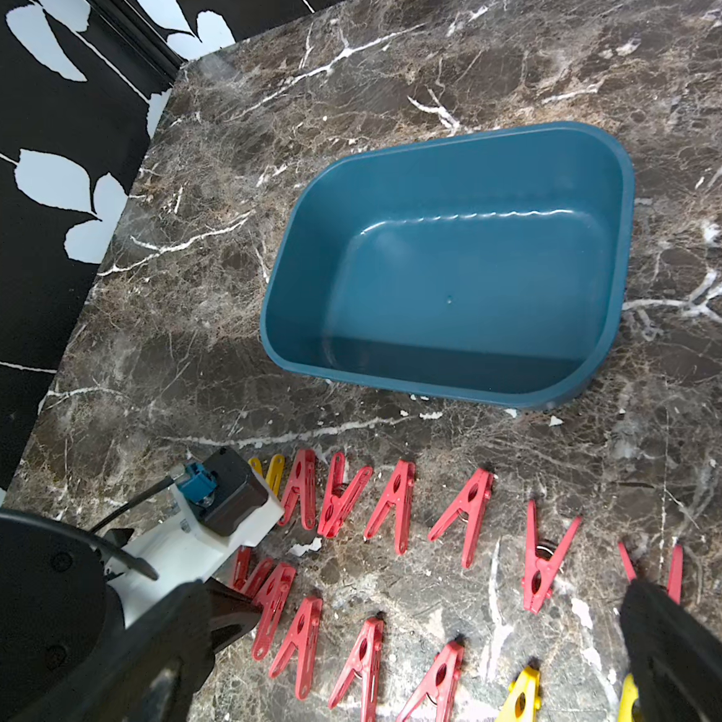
From the lens, the clothespins located at [395, 503] is about 28.6 cm away.
The TCP must translate sideways to align with the clothespins located at [395, 503], by 1.3 cm to the left.
